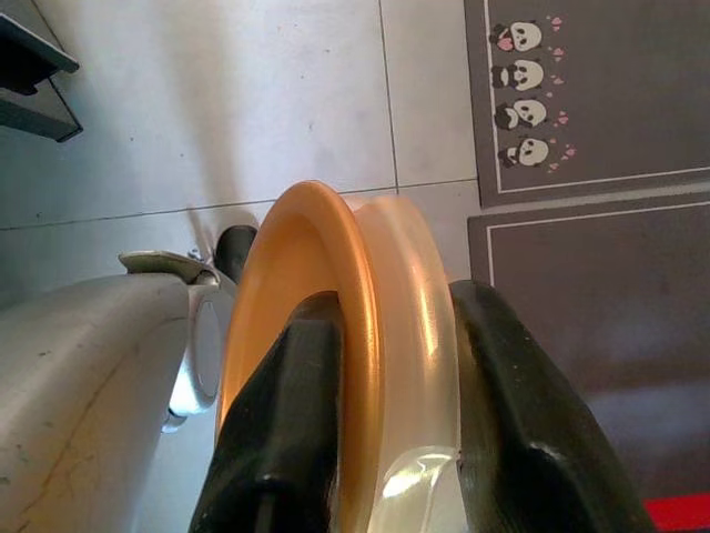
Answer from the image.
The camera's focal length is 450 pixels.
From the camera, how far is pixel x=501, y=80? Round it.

60 cm

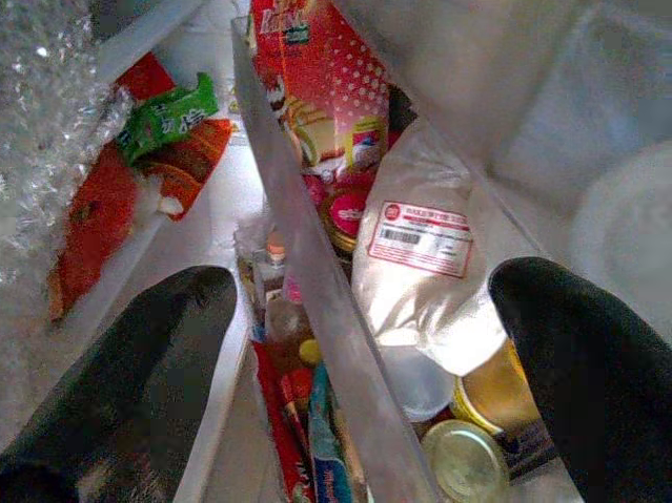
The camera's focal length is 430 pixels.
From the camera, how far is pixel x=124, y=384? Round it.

6 cm

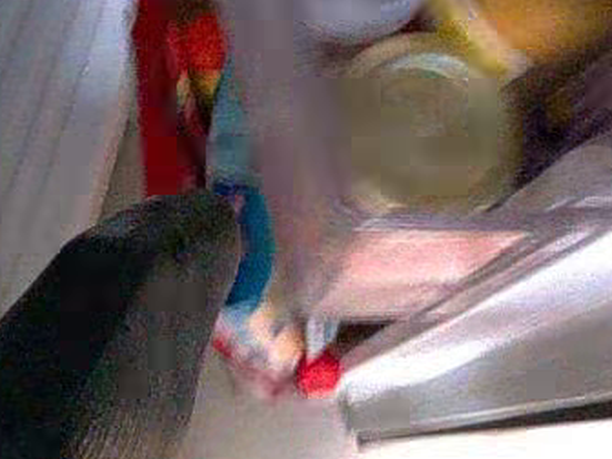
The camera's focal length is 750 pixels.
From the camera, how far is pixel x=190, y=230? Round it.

9 cm

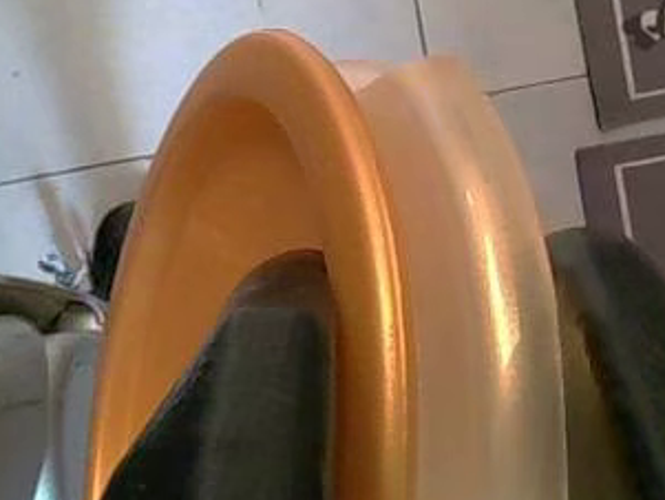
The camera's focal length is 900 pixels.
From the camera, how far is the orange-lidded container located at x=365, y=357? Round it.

8 cm

